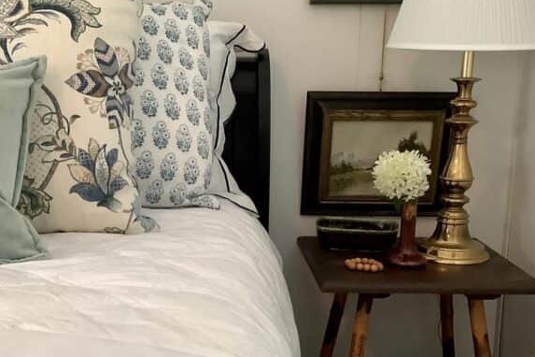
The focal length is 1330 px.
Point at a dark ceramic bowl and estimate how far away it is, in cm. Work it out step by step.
Position in the image: (357, 234)
Edges: (317, 232), (396, 235)
Size in the image = √((396 - 317)² + (235 - 232)²) = 79 px
Physical size ≈ 16.3 cm
Distance = focal length · physical size / size in the image = 1330 · 16.3 / 79 = 274.4 cm
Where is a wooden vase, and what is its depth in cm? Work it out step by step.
Position in the image: (407, 240)
Edges: (406, 268), (408, 200)
Size in the image = √((408 - 406)² + (268 - 200)²) = 68 px
Physical size ≈ 13.4 cm
Distance = focal length · physical size / size in the image = 1330 · 13.4 / 68 = 262.1 cm
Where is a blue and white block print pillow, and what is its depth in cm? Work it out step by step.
Position in the image: (174, 106)
Edges: (174, 205), (175, 1)
Size in the image = √((175 - 174)² + (205 - 1)²) = 204 px
Physical size ≈ 38.0 cm
Distance = focal length · physical size / size in the image = 1330 · 38.0 / 204 = 247.7 cm
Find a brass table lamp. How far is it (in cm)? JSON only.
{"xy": [469, 20], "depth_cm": 245.1}
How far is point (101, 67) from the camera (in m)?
2.27
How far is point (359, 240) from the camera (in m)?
2.74
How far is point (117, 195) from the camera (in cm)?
226.4
